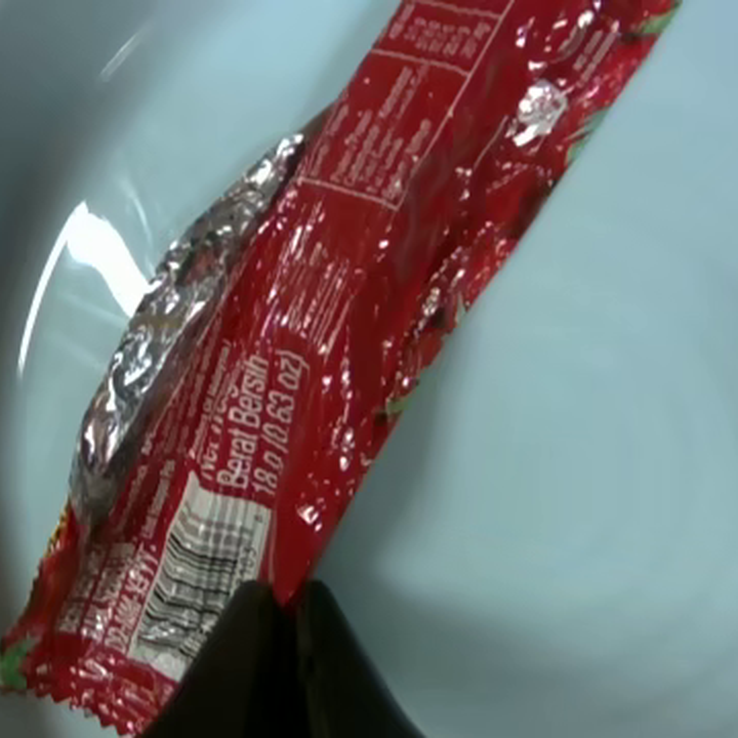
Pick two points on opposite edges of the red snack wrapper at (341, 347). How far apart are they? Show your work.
Physical size ≈ 3.0 cm
Edge pixels: (233, 275), (409, 392)
Size in the image = sqrt((409 - 233)^2 + (392 - 275)^2) = 211 px
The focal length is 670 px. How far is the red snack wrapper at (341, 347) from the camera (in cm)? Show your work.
Distance from the camera = focal length * physical size / size in the image = 670 * 3.0 / 211 = 9.5 cm
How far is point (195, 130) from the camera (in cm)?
10.1
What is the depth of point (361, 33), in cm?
9.5
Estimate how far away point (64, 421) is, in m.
0.11
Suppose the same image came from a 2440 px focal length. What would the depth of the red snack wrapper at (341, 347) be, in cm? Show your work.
Distance from the camera = focal length * physical size / size in the image = 2440 * 3.0 / 211 = 34.7 cm
